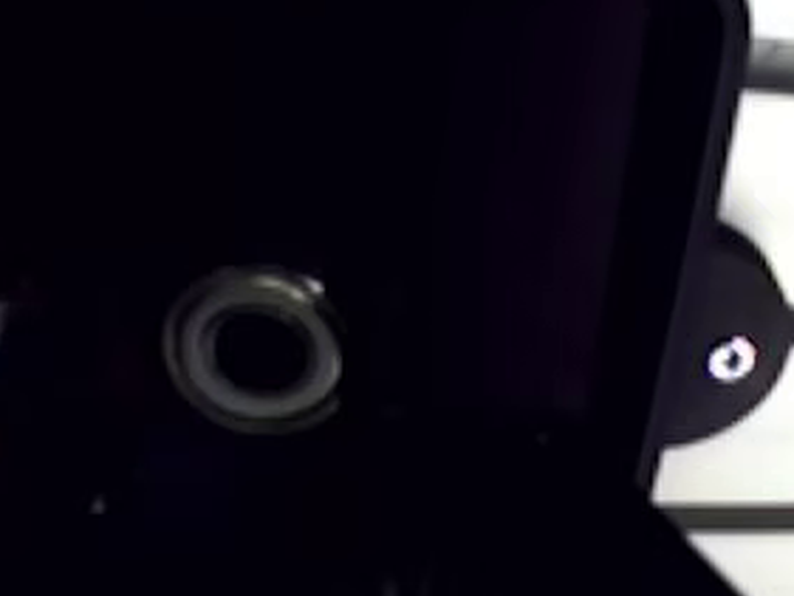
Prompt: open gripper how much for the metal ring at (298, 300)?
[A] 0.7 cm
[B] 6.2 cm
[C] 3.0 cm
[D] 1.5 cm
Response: [C]

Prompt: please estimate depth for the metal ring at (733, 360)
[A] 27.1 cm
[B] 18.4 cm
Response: [B]

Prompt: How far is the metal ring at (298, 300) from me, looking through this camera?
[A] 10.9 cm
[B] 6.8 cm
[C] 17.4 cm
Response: [C]

